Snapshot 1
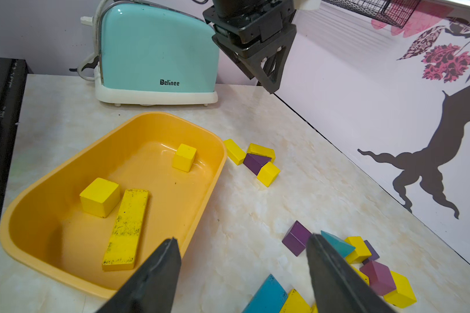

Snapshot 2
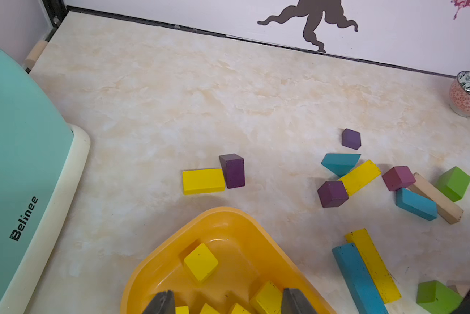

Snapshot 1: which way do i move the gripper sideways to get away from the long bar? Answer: right
